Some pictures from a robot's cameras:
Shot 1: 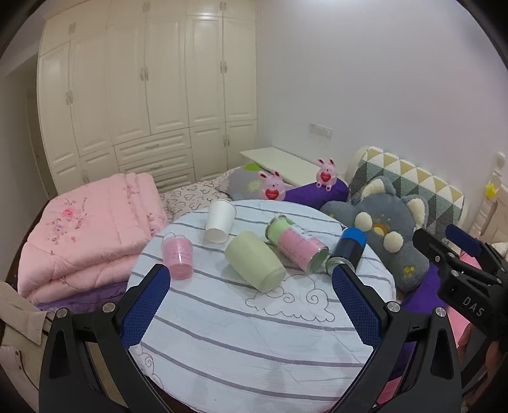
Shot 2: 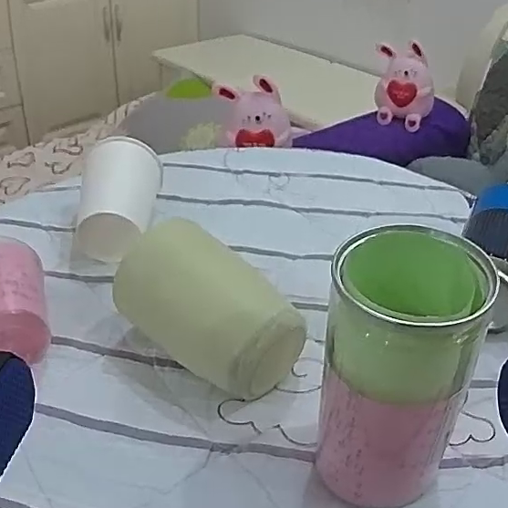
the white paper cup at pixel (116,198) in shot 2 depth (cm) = 42
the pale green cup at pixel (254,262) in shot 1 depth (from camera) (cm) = 32
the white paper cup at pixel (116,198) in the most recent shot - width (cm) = 6
